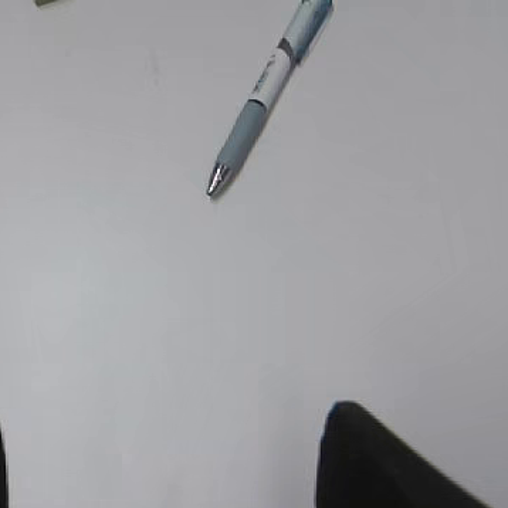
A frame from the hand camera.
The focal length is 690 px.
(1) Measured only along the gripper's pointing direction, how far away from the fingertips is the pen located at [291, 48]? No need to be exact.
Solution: Around 0.28 meters
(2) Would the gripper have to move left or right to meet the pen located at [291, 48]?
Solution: Right
